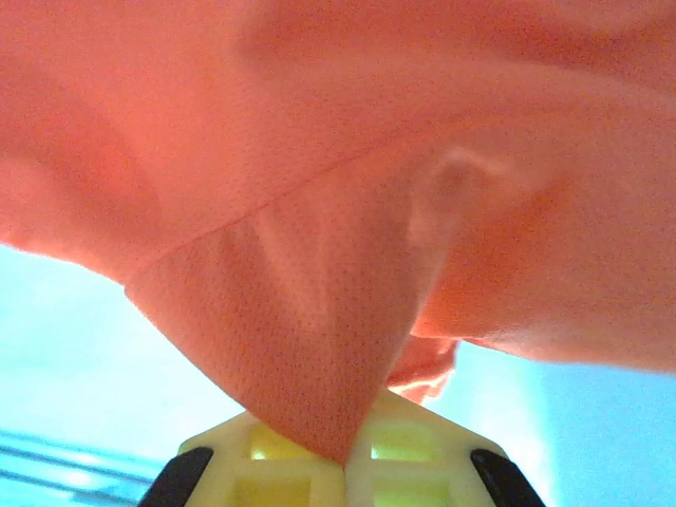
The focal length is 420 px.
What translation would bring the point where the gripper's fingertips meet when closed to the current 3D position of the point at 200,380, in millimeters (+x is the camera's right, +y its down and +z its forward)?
(-67, 28, 106)

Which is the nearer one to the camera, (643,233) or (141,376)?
(643,233)

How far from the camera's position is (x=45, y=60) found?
0.13 meters

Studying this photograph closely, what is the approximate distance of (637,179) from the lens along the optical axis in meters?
0.11

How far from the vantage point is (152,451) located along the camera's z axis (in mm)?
240

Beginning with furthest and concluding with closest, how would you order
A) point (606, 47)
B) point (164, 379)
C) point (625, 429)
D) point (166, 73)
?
point (164, 379)
point (625, 429)
point (166, 73)
point (606, 47)

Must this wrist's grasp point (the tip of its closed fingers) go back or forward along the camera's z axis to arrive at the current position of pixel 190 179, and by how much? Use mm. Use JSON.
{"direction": "forward", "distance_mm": 33}

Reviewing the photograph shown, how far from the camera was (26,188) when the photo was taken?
14.2 cm

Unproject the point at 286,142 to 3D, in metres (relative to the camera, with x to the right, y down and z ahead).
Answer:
(-0.013, -0.030, 0.111)

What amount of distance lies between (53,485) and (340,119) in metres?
0.33

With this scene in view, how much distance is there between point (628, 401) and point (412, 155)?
0.13m

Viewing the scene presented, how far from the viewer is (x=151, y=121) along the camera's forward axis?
133mm

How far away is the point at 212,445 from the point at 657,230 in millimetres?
122

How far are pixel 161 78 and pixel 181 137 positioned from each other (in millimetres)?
19

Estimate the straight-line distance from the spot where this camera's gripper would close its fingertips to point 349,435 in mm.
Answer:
27

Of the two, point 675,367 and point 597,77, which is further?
point 675,367

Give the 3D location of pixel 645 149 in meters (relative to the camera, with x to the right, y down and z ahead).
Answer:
(0.080, -0.027, 0.107)

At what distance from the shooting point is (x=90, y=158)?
5.52 inches

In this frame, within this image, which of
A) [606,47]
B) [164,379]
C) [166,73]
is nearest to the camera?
[606,47]

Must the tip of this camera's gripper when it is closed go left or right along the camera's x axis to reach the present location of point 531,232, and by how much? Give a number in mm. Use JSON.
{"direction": "right", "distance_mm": 52}

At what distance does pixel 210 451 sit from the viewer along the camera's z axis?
2.48 inches

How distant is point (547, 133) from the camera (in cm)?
10.6

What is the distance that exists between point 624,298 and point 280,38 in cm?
12.0

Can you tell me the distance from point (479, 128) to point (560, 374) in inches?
4.11

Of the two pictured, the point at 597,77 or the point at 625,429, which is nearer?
the point at 597,77

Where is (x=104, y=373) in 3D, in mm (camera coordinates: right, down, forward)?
(-120, 62, 213)

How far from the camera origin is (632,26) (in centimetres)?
9.9
